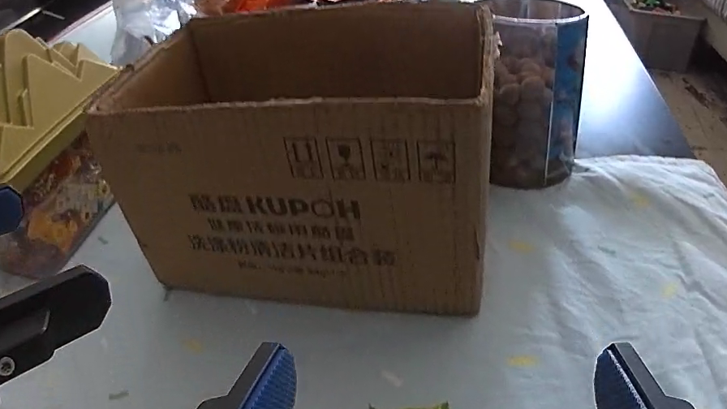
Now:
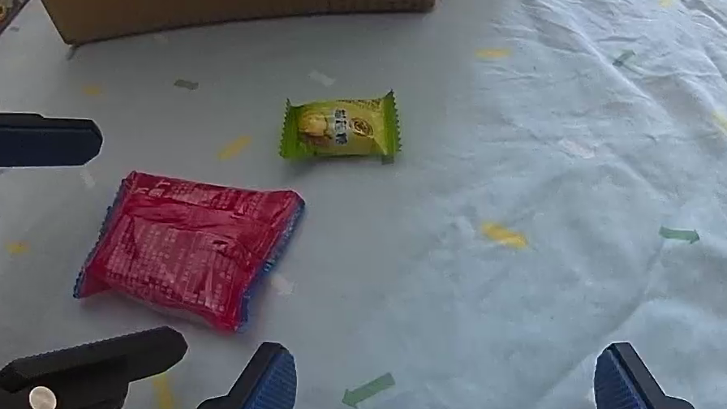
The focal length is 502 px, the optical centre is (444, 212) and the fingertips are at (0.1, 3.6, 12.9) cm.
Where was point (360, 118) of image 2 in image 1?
out of view
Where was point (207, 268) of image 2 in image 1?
out of view
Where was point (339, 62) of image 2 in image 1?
[405, 365]
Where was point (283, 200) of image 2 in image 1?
out of view
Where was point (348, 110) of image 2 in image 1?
out of view
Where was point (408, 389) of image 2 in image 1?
out of view
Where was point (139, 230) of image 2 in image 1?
out of view
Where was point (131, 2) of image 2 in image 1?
[226, 274]
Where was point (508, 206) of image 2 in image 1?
out of view
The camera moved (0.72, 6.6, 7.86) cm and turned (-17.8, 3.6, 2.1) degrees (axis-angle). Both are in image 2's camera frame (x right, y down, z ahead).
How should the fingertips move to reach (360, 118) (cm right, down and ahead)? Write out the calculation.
Same point in image 1: out of view, so can't triangulate
Depth by eye: about 17.8 cm
Right of the camera = (x - centre x) * depth / focal length = (360 - 444) * 17.8 / 502 = -3.0 cm
Down from the camera = (y - centre y) * depth / focal length = (118 - 212) * 17.8 / 502 = -3.3 cm
Offset = (right, down, depth) - fingertips = (-3.0, -3.3, 17.8) - (0.1, 3.6, 12.9) = (-3.1, -6.9, 4.9) cm
Between the fingers? no
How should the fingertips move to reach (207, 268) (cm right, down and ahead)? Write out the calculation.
Same point in image 1: out of view, so can't triangulate
Depth by eye: about 14.2 cm
Right of the camera: about -7.3 cm
Down from the camera: about 1.7 cm
Offset = (right, down, depth) - fingertips = (-7.3, 1.7, 14.2) - (0.1, 3.6, 12.9) = (-7.4, -1.9, 1.3) cm
Between the fingers? no
